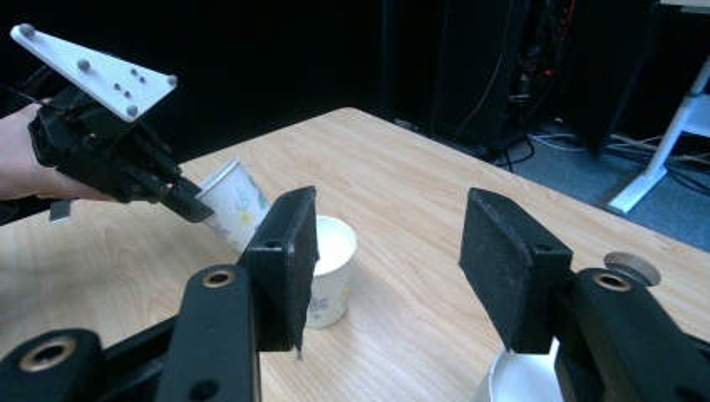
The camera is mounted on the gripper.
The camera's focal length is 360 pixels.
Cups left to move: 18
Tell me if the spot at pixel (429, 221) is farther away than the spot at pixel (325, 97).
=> No
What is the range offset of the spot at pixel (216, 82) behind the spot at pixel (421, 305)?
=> Roughly 74.7 cm
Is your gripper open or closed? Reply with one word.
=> Open
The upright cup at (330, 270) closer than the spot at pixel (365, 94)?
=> Yes
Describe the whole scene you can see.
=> A light wood-look table fills most of the view, with white paper cups on it and your dark gripper fingers in the foreground. On the left, a person's arm is at another black gripper device, which has a white plate with grey balls on it and is beside a tilted cup. Behind the table are dark equipment, cables and a white table leg on a grey-blue carpet.
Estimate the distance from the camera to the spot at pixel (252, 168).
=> Roughly 56.2 cm
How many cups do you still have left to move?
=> There are 18 cups left to move.
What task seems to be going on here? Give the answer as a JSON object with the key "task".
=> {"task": "handling paper cups on a table"}
